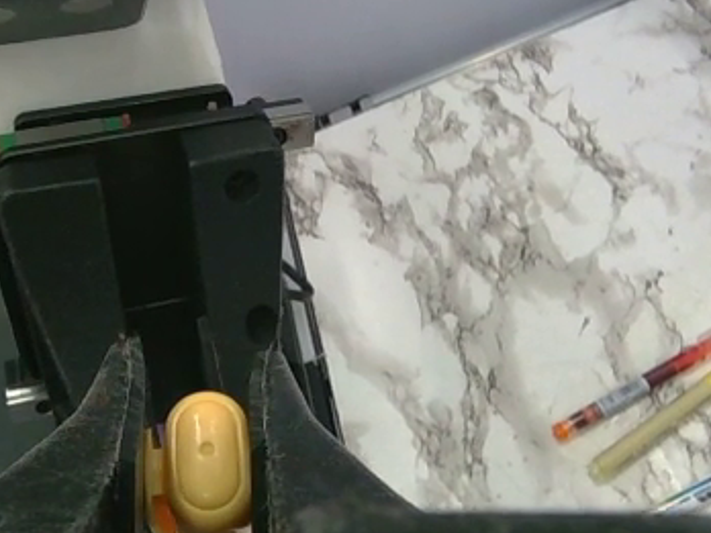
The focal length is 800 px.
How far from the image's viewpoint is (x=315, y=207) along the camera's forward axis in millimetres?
650

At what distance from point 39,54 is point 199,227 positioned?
50 millimetres

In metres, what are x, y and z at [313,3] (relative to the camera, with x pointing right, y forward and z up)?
(-0.035, 0.664, 0.218)

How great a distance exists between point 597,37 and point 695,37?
0.070 m

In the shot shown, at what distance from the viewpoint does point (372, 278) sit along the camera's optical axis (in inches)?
23.29

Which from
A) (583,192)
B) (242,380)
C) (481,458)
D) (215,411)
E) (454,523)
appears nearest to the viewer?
(454,523)

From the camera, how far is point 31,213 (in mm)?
153

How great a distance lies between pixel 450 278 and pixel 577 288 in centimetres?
8.4

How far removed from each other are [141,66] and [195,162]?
28 millimetres

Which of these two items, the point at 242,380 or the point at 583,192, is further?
the point at 583,192

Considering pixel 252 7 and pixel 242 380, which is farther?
pixel 252 7

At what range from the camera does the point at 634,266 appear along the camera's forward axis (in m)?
0.534

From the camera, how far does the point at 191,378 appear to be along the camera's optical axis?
20.3 cm

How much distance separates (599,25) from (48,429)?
1.770 feet

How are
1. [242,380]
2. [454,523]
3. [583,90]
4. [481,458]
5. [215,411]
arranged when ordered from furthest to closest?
1. [583,90]
2. [481,458]
3. [242,380]
4. [215,411]
5. [454,523]

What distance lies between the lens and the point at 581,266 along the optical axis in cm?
54.5

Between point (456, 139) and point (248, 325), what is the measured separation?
19.19 inches

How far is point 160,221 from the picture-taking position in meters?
0.181

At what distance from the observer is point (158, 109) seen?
176mm

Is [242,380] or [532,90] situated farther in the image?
[532,90]

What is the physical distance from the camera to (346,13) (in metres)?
0.680

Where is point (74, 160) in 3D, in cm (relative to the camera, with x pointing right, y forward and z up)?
(-5.8, 16.0, 2.2)

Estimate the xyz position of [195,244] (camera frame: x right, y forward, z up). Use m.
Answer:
(-0.035, 0.171, 0.005)
